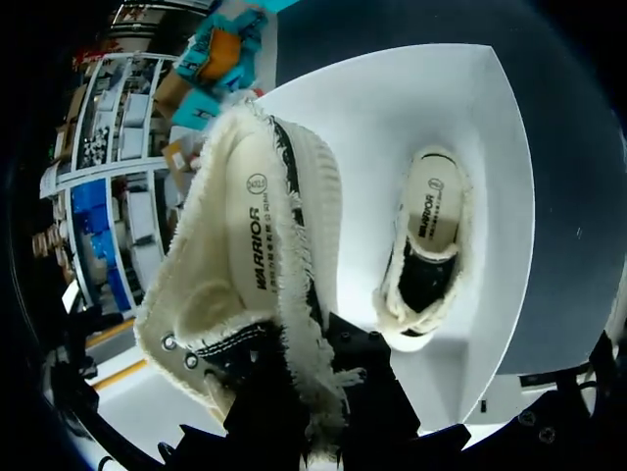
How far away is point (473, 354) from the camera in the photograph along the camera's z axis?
192 millimetres

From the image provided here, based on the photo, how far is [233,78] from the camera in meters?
1.051

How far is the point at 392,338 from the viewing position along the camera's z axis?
0.239 m

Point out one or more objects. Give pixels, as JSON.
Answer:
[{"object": "shoe", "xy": [258, 244]}]

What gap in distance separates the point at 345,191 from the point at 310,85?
162 mm

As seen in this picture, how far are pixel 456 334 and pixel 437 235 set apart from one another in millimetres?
165

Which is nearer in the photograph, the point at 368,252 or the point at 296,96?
the point at 296,96

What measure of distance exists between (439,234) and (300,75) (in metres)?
0.335

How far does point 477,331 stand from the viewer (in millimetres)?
206

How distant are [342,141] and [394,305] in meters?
0.226

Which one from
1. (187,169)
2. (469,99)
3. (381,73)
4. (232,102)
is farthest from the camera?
(187,169)

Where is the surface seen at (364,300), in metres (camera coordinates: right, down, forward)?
(0.066, 0.091, 0.314)

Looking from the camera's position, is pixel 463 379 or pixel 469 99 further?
pixel 463 379

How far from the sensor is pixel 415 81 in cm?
13.3

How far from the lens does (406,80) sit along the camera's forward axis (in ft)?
0.441

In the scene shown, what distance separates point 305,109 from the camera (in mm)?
201

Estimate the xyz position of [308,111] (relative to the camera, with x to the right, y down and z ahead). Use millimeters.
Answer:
(-17, -154, 206)

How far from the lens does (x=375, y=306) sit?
0.235 metres
